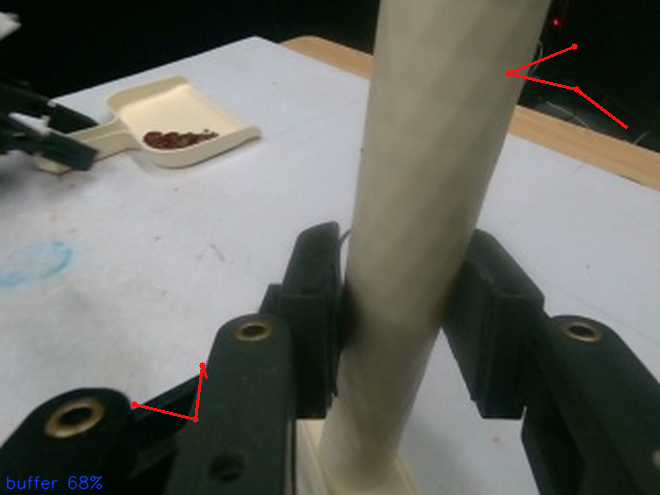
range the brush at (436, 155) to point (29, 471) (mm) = 64
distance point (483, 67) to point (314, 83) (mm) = 510
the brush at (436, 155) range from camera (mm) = 68
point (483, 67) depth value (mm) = 60
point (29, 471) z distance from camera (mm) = 50
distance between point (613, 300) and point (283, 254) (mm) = 217
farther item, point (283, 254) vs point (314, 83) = point (314, 83)
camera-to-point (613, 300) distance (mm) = 268
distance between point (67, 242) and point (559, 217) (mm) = 372
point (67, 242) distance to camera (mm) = 348
